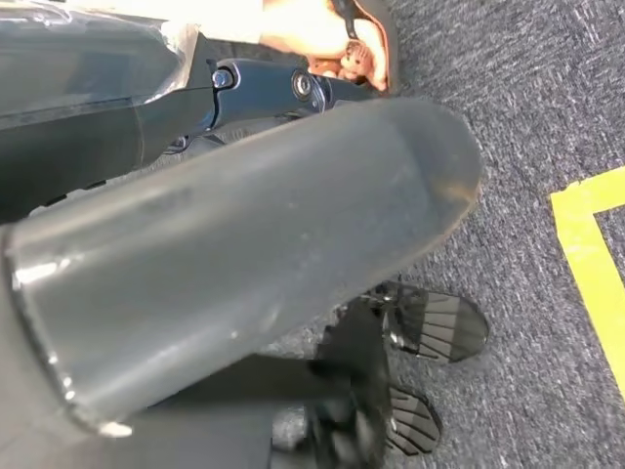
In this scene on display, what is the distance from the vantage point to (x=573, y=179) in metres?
0.622

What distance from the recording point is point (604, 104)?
1.970 ft

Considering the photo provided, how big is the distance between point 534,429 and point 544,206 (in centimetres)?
33.5

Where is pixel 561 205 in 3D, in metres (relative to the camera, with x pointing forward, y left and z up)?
(0.632, -0.355, 0.041)

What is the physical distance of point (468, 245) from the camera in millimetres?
696

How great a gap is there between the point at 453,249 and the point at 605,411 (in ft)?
0.984

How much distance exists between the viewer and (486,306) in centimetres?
68.6

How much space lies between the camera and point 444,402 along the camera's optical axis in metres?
0.725

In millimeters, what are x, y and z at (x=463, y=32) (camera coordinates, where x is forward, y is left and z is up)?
(688, -238, 319)

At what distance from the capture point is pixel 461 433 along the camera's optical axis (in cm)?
71.2

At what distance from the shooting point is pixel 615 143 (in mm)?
597

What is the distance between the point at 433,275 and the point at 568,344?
0.695 ft

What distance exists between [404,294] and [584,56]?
1.400 feet

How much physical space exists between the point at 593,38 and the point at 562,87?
6.8 cm

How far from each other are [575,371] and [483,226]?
24.2 cm

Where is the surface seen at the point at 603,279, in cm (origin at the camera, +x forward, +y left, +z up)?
(61.0, -40.0, -6.3)

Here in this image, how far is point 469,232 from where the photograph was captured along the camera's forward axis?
695 mm

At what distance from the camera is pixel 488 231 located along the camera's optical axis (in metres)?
0.680
